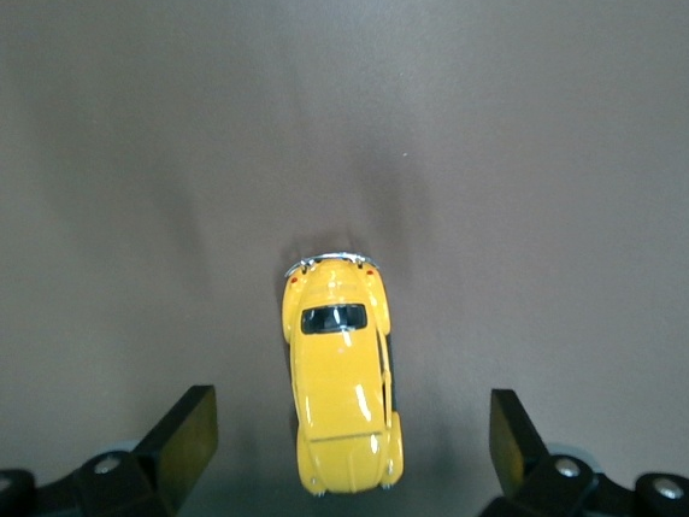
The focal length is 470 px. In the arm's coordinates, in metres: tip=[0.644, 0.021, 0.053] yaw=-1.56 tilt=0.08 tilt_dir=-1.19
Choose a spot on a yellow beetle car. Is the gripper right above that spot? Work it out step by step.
Yellow beetle car: pixel (335, 318)
Spot straight below the gripper: (356, 368)
Offset right in the image ≈ -0.008 m
Offset up in the image ≈ 0.021 m
Image right, in the arm's axes = (cos(yaw), sin(yaw)) = (cos(-1.56), sin(-1.56)) = (0.011, -1.000)
Image up, in the arm's axes = (-sin(yaw), cos(yaw)) = (1.000, 0.011)
Move = offset right × image right + offset up × image up = -0.008 × (0.011, -1.000) + 0.021 × (1.000, 0.011) = (0.021, 0.008) m
Target = tip + move = (0.644, 0.021) + (0.021, 0.008) = (0.665, 0.029) m
Distance to move = √(0.021² + 0.008²) = 0.022 m
Lined up (within 0.02 m)? 0.022 ≥ 0.02, so no
